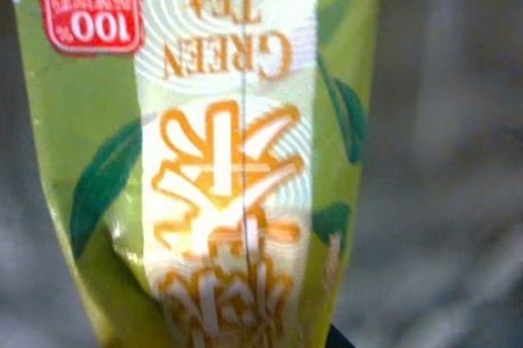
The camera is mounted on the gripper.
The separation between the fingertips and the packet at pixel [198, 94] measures 0.063 m.
